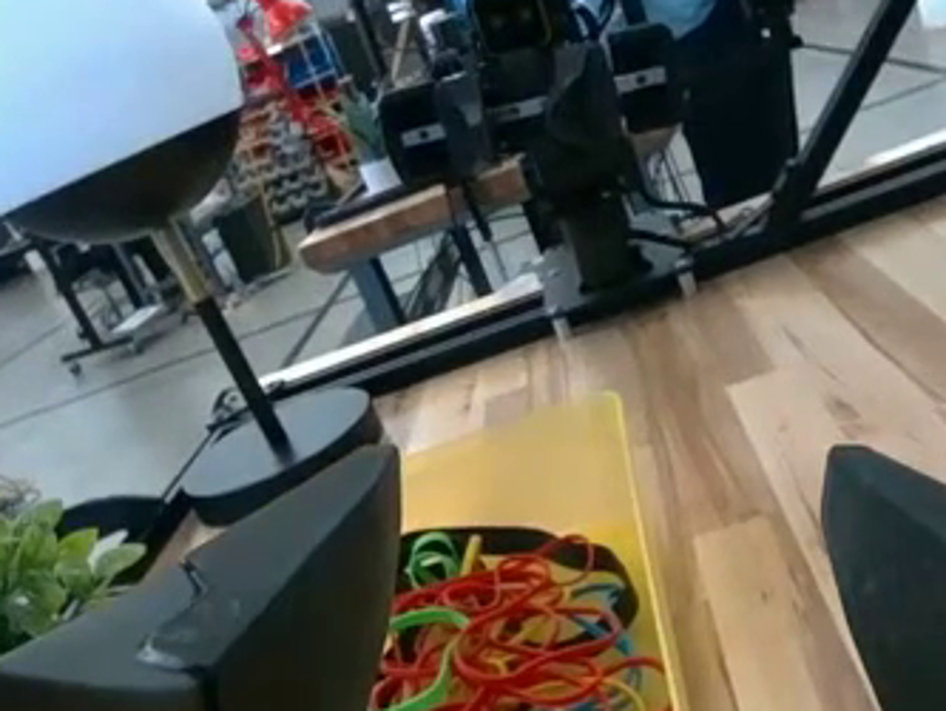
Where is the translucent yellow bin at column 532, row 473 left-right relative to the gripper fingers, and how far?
left 2.0 cm

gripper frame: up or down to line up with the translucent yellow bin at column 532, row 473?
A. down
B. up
A

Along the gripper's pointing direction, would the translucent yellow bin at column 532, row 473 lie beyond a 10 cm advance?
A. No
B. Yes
B

